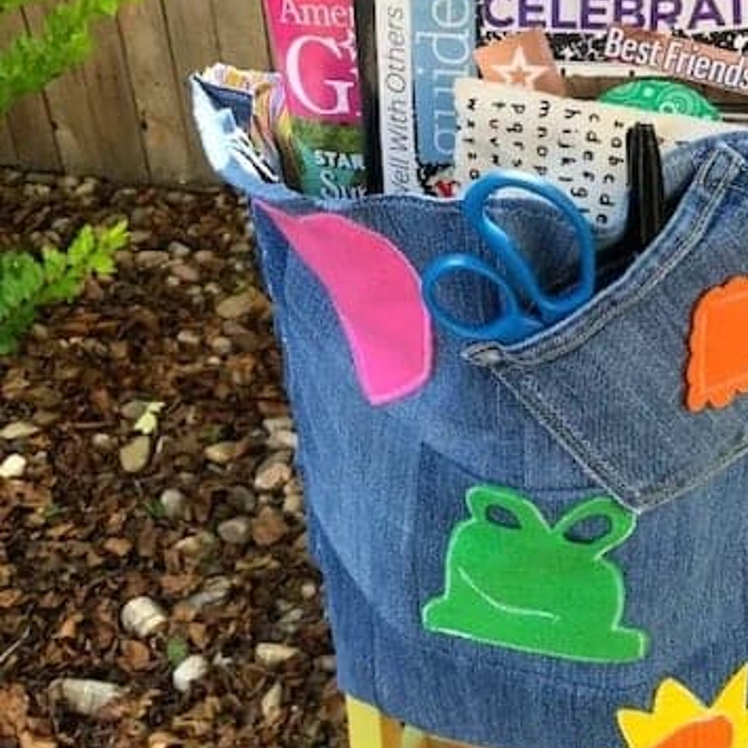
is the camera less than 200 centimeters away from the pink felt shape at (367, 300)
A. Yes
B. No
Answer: A. Yes
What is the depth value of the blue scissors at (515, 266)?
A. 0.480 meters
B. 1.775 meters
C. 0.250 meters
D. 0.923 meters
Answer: D. 0.923 meters
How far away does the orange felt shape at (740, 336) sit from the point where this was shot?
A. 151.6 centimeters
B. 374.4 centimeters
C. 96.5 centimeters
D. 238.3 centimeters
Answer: C. 96.5 centimeters
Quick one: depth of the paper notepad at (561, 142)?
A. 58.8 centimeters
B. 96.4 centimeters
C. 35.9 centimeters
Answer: B. 96.4 centimeters
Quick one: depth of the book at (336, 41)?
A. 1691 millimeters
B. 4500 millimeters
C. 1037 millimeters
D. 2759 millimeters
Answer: C. 1037 millimeters
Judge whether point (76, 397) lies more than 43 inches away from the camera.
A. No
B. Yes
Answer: B. Yes
